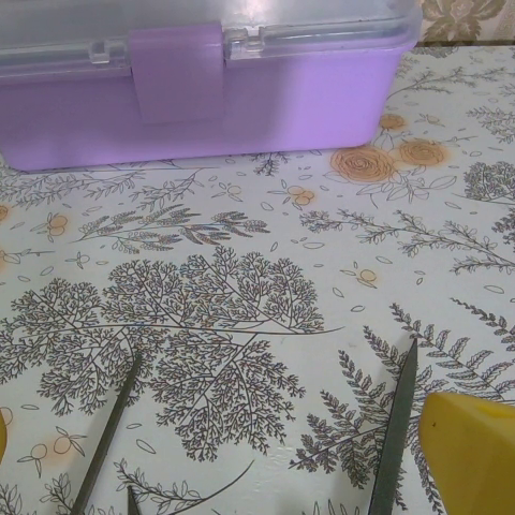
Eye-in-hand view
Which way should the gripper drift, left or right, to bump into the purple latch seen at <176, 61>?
left
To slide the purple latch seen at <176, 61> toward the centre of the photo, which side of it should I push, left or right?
left
